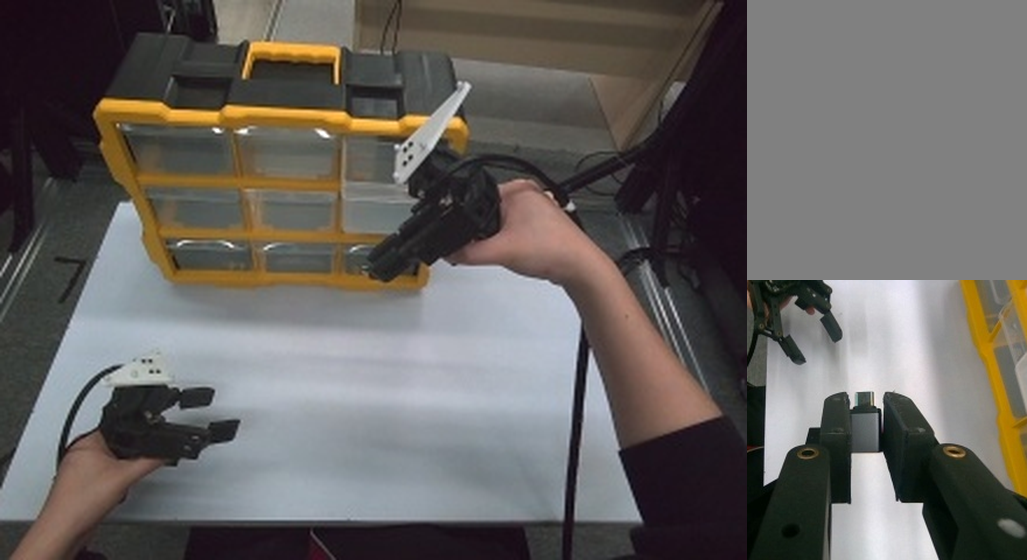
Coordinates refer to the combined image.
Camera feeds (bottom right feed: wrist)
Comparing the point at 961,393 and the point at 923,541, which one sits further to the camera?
the point at 961,393

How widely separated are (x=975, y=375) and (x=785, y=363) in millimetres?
295

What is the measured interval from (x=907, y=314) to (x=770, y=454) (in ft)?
1.012

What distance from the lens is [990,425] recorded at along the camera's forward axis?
0.364m

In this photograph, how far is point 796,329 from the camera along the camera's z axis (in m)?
0.418

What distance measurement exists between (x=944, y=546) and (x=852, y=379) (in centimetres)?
34.0

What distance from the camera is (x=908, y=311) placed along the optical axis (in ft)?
1.376

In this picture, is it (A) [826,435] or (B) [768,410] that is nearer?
(A) [826,435]

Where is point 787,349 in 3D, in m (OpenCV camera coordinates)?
(-0.127, -0.090, 0.308)

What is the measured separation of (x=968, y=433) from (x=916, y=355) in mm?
138

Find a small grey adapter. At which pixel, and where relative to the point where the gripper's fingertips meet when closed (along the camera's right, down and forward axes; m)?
(866, 431), offset (0.001, -0.002, -0.018)

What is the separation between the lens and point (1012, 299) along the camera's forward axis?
11.44 inches

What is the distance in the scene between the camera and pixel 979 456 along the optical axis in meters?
0.353

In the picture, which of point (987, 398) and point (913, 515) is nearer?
point (913, 515)

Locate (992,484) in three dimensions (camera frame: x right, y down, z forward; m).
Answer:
(0.025, 0.016, 0.065)

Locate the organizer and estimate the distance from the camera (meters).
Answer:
(1003, 397), 0.347 meters

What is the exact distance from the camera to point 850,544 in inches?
12.75

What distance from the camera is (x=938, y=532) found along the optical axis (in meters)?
0.075

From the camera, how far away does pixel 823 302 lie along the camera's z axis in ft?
1.099
